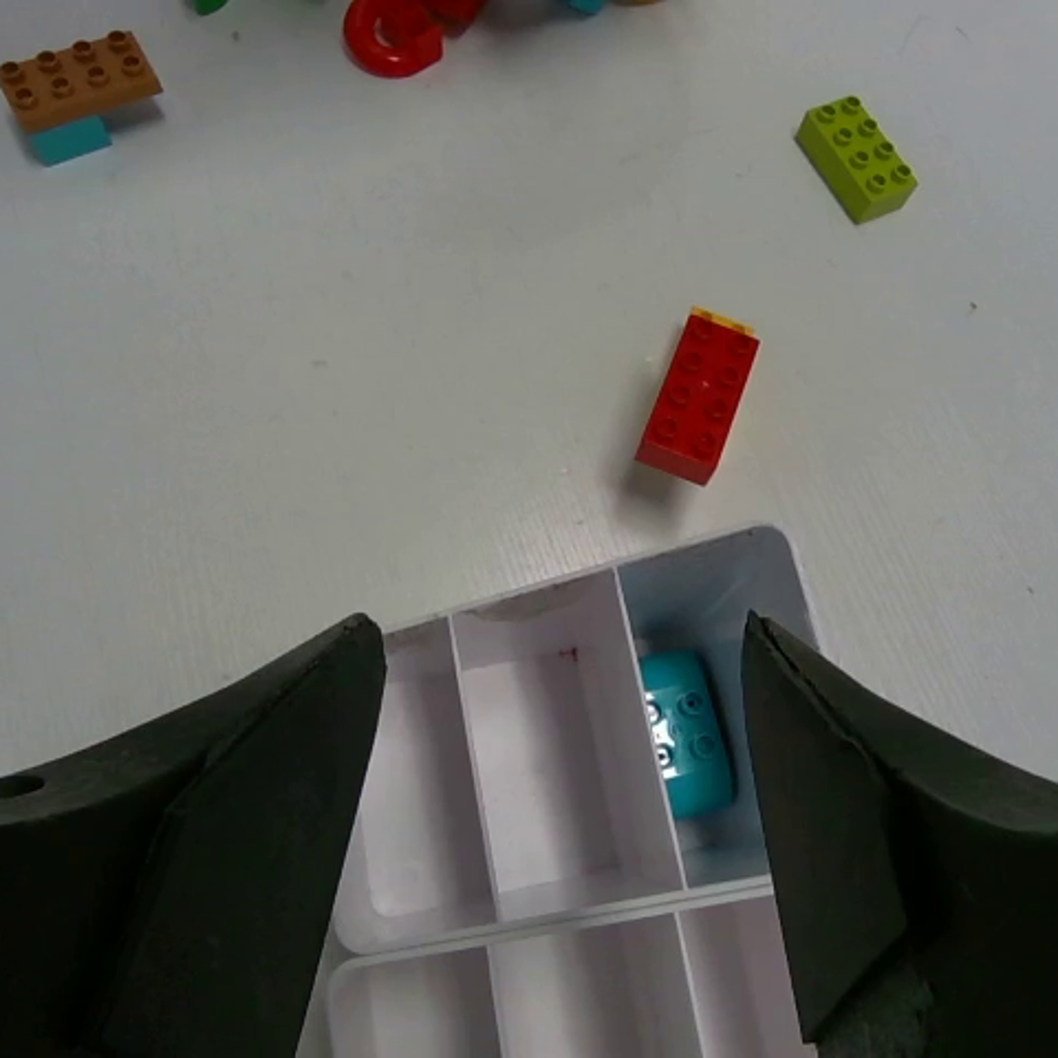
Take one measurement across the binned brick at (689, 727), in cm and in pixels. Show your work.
Physical size ≈ 6.1 cm
Opposite edges: (671, 650), (709, 813)
Size in pixels = √((709 − 671)² + (813 − 650)²) = 167 px
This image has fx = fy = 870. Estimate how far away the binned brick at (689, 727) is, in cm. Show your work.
Distance = focal length × physical size ÷ size in pixels = 870 × 6.1 ÷ 167 = 31.8 cm
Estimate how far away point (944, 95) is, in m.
0.49
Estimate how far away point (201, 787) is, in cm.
8.3
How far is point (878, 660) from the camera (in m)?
0.38
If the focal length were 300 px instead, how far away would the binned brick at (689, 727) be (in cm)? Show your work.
Distance = focal length × physical size ÷ size in pixels = 300 × 6.1 ÷ 167 = 11.0 cm
